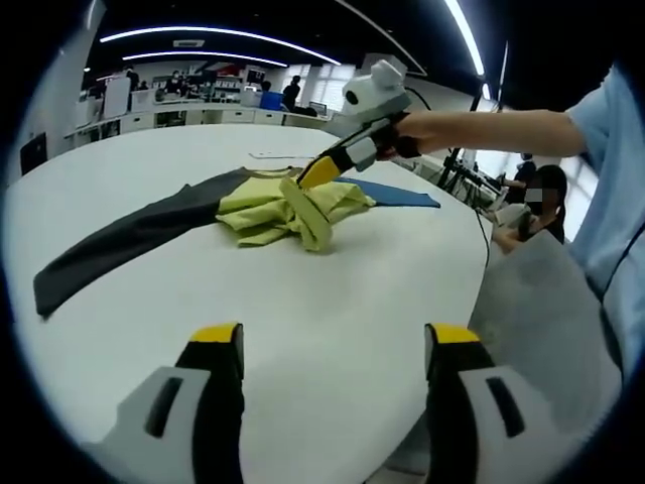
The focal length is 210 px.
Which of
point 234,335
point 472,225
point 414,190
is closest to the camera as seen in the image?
point 234,335

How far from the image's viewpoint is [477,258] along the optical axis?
382 mm

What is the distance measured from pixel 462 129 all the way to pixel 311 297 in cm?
28.9

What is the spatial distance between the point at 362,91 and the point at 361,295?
0.820 ft

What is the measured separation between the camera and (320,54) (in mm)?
4075

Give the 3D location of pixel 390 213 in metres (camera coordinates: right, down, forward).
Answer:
(0.122, -0.051, 0.429)

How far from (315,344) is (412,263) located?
19.8 centimetres

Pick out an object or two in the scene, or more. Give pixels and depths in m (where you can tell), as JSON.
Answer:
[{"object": "flat blue sleeve", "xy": [398, 195], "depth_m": 0.541}, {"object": "long dark grey sleeve", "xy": [121, 242]}, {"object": "shirt", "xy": [267, 207], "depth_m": 0.254}, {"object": "light blue sleeve", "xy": [597, 113]}]

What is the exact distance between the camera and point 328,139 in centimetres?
99.0

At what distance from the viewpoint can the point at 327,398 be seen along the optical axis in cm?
12.3

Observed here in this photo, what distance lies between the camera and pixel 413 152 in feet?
0.942

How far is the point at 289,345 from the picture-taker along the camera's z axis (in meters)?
0.155

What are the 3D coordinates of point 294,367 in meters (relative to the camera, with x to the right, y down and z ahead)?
(-0.028, 0.100, 0.140)

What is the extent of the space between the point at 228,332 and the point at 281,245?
0.562ft

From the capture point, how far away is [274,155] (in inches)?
21.74

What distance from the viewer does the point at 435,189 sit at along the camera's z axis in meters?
0.799

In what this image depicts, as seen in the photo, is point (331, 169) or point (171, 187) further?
point (171, 187)

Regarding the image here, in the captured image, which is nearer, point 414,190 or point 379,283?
point 379,283
